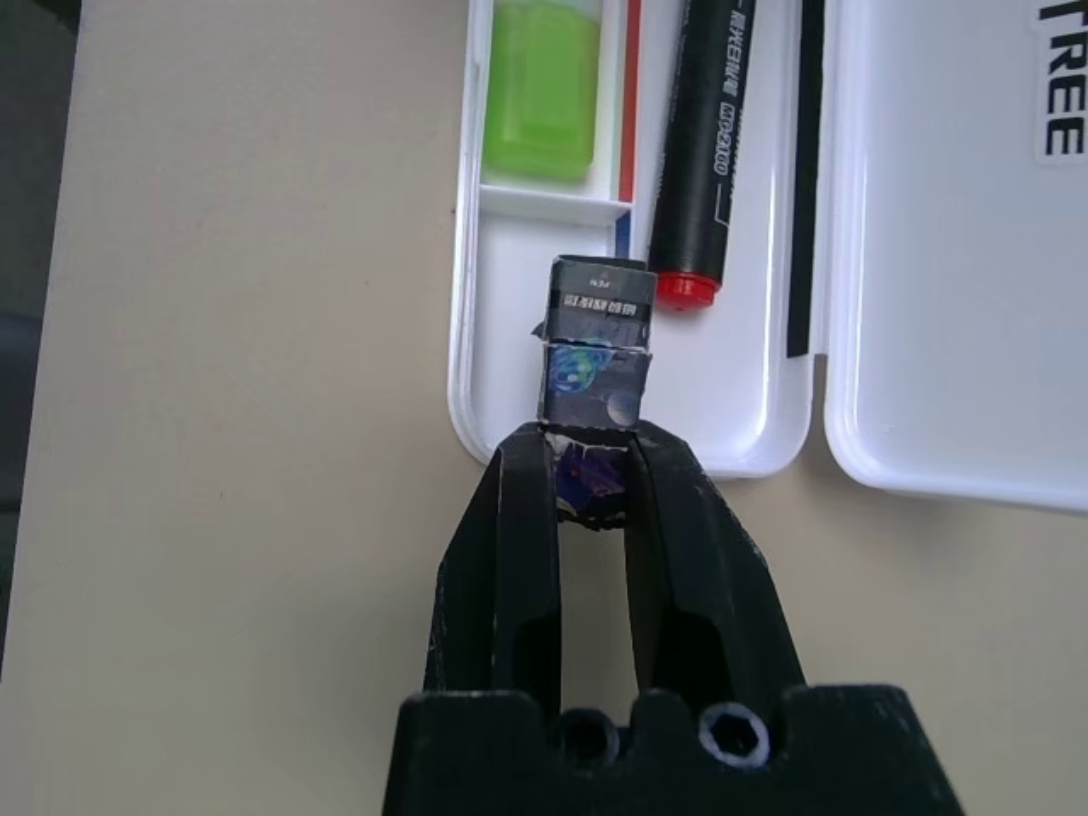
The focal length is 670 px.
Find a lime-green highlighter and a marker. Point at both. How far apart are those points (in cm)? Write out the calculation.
Lime-green highlighter: pixel (546, 41), depth: about 14.9 cm
Marker: pixel (689, 237), depth: about 15.4 cm
Gap across the image: about 5.4 cm
Depth gap = 15.4 - 14.9 = 0.5 cm
Distance = sqrt(gap across the image^2 + depth gap^2) = sqrt(5.4^2 + 0.5^2) = 5.4 cm
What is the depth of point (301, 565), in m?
0.162
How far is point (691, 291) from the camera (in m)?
0.156
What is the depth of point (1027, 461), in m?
0.133
